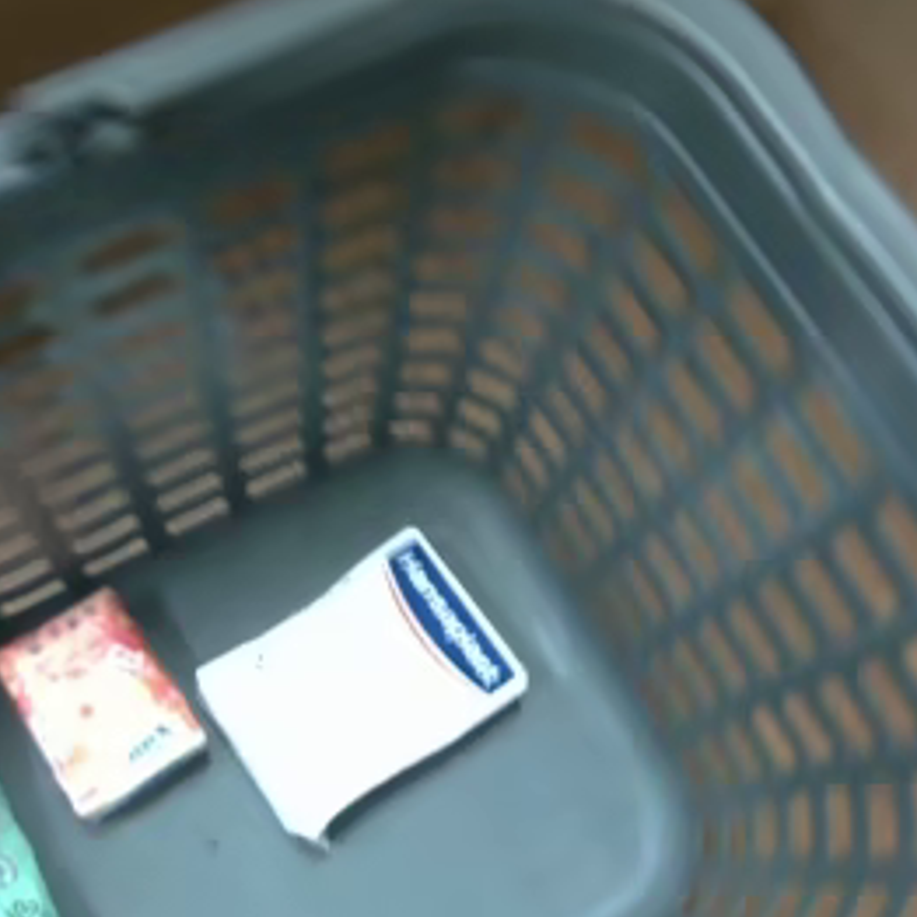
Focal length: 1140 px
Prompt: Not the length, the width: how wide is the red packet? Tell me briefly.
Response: 5.1 centimetres

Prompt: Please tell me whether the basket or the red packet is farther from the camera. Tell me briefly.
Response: Looks like the red packet.

